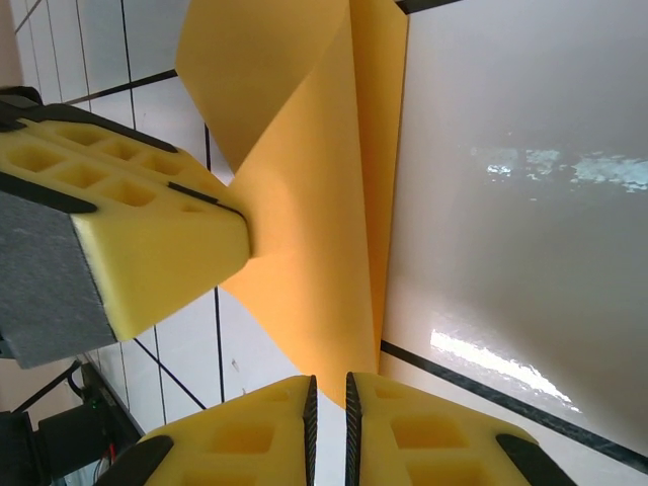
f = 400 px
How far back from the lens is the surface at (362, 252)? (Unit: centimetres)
Roughly 11.0 cm.
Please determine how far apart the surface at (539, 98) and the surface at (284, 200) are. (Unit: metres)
0.062 m
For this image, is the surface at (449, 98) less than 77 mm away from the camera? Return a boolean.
False
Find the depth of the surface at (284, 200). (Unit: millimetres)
98 mm or so.
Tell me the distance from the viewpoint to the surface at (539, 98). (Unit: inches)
The surface at (539, 98) sits about 3.4 in away.
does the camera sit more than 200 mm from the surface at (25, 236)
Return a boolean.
False
